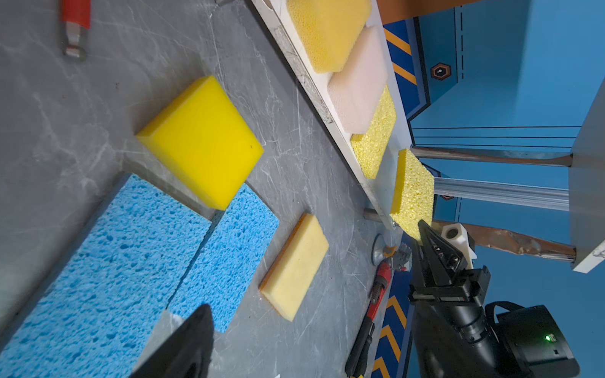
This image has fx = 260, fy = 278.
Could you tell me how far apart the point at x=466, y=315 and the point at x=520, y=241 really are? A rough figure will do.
7 inches
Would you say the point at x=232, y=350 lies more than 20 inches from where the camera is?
no
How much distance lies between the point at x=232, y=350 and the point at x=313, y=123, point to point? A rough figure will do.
11 inches
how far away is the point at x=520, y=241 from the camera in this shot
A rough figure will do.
16 inches
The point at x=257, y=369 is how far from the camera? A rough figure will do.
13 inches
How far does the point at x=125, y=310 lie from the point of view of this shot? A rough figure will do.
7 inches
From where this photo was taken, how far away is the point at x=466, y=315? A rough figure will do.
13 inches
